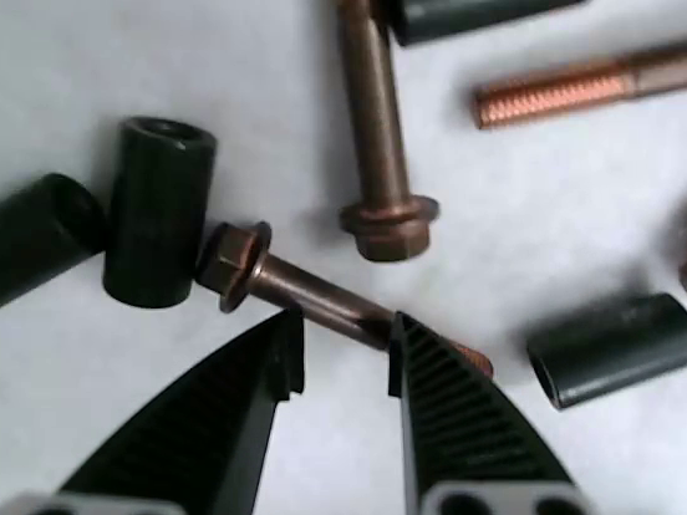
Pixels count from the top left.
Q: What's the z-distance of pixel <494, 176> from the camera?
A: About 5.1 inches
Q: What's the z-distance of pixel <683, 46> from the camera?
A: About 4.5 inches
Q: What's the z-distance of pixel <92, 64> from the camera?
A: About 4.5 inches
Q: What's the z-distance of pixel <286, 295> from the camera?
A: About 5.1 inches
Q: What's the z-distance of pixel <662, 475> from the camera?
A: About 6.5 inches
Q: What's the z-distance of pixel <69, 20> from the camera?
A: About 4.3 inches
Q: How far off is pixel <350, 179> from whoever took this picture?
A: About 5.0 inches
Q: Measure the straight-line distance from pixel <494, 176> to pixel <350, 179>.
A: About 1.3 inches
